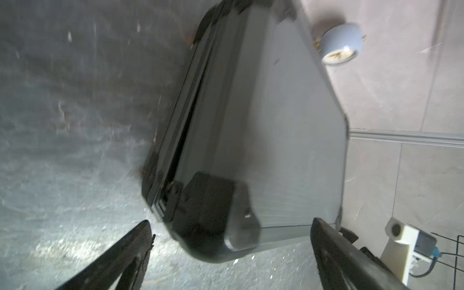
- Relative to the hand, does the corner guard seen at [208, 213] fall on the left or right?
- left
